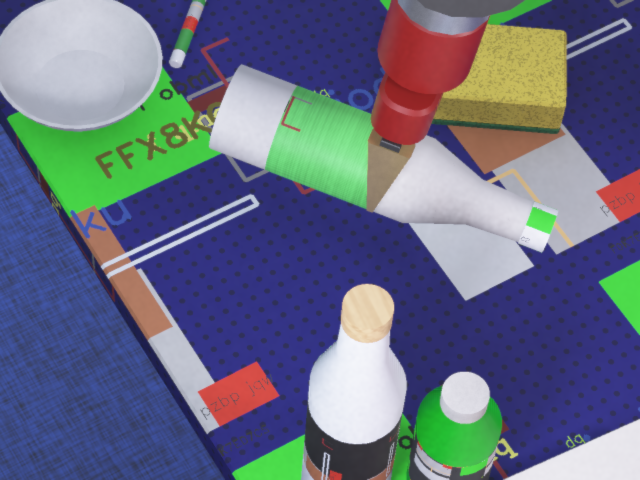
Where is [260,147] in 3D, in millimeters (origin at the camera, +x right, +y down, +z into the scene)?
(-39, -61, 1337)

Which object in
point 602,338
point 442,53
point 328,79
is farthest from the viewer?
point 328,79

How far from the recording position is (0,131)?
97.61 inches

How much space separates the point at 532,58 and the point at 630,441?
12.80 inches

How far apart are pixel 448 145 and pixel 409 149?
0.869 feet

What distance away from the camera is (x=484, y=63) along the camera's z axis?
1.52 meters

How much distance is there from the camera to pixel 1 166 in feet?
8.04

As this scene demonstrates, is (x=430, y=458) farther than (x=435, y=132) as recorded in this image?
No

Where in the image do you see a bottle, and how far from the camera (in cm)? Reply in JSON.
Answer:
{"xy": [356, 395], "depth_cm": 122.8}

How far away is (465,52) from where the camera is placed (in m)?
1.21

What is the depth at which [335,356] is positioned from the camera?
122.5cm

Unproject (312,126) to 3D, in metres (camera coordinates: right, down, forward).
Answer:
(-0.005, -0.074, 1.330)

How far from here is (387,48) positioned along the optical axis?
48.24 inches

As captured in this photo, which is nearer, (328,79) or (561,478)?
(561,478)

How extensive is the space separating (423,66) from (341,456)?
25.3 centimetres

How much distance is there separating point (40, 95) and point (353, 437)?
0.43 m

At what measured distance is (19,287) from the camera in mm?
2363

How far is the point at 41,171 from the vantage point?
1.50m
